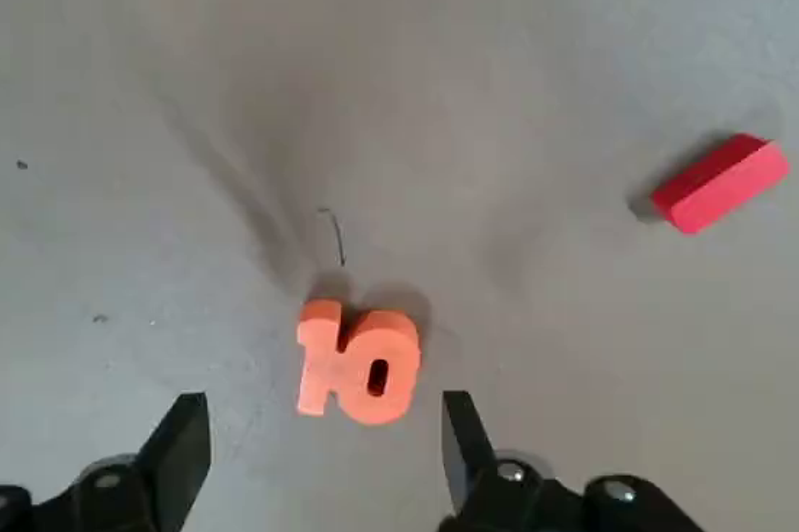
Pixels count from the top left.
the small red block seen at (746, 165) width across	1.6 centimetres.
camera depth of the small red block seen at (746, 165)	15.3 centimetres.
